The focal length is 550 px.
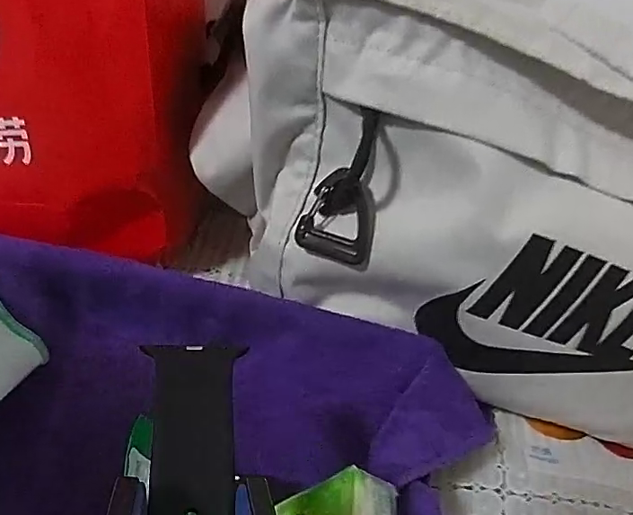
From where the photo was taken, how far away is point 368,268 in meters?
0.232

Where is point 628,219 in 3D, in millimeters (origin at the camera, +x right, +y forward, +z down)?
(132, 207, -21)

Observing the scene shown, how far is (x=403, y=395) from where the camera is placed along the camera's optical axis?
0.227 meters

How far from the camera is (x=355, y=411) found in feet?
0.769

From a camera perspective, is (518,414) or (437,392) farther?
(518,414)

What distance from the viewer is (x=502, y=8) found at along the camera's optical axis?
199 millimetres

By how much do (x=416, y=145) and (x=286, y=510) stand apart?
0.474 ft

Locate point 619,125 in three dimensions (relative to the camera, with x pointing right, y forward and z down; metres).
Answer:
(0.130, 0.205, -0.059)

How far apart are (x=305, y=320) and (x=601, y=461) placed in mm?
172

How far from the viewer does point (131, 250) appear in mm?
289

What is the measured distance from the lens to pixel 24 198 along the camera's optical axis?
0.877 feet

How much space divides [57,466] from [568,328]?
225 millimetres

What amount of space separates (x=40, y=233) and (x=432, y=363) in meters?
0.215

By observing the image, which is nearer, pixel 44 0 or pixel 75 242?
pixel 44 0

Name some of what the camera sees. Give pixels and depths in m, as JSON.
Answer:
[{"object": "black watch strap", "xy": [190, 505], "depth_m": 0.113}]

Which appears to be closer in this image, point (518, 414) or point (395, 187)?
point (395, 187)

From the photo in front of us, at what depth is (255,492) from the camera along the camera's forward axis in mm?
107

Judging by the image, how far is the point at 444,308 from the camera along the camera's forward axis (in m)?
0.229
